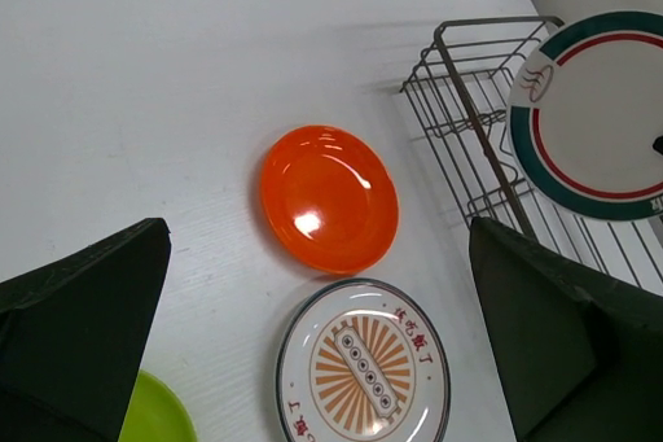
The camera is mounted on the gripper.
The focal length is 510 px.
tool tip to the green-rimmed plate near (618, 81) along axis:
0.29 m
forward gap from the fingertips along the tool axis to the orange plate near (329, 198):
0.21 m
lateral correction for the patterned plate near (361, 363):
right: 0.03 m
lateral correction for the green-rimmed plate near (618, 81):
right
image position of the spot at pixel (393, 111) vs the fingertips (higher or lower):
higher
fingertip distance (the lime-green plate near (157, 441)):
0.29 m
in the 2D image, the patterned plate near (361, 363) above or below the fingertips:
below
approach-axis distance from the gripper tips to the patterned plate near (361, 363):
0.07 m
